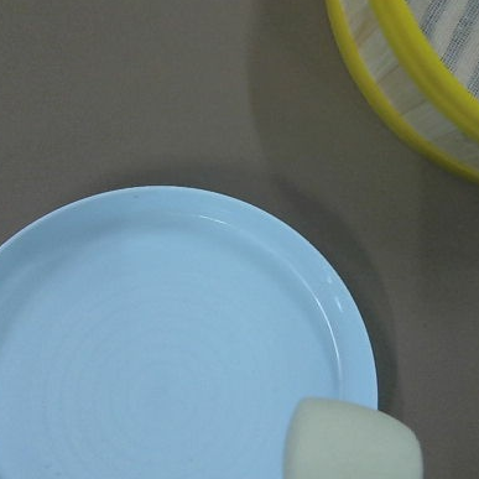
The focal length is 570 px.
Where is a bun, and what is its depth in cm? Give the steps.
Position in the image: (349, 459)
Opposite edges: (285, 453), (421, 453)
Size in the image = 421 - 285 = 136 px
Actual size ~ 3.7 cm
Depth = focal length * actual size / size in the image = 570 * 3.7 / 136 = 15.5 cm
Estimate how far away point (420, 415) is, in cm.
27.7
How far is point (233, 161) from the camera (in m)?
0.267
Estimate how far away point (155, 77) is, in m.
0.263
